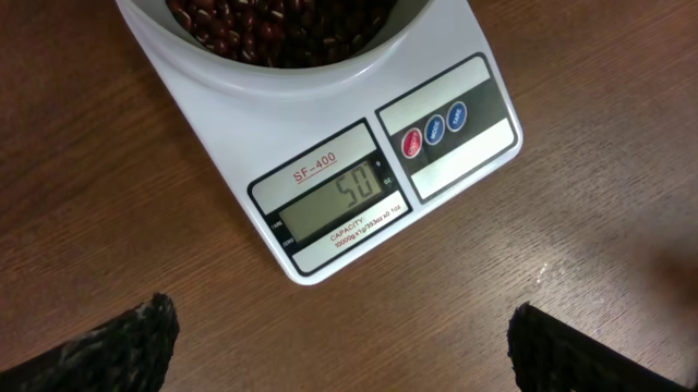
**Question:** L/R offset to the display at pixel <352, 190> from the tips?
**Answer:** right 0.2cm

**Question:** Estimate how far the scale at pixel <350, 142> sits to the left or right of the gripper tips.
**Answer:** right 0.1cm

**Question:** how far ahead of the gripper tips is the display at pixel <352, 190> along its axis
Options: 17.3cm | 9.2cm | 4.9cm
**Answer:** 9.2cm

**Question:** How far must the jaws travel forward to reach the level of the scale?
Options: 3.1cm | 9.9cm | 5.6cm
**Answer:** 9.9cm

